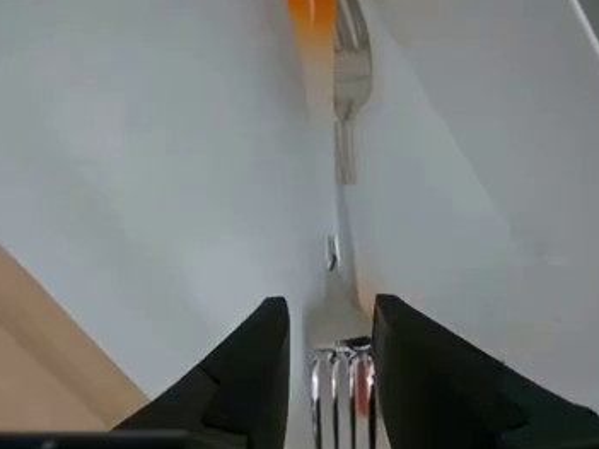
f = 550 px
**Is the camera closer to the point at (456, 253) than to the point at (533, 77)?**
No

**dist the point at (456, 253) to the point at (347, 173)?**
approx 0.054 m

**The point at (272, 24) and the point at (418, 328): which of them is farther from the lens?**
The point at (272, 24) is more distant.

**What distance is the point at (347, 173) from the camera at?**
I'd estimate 0.194 m.

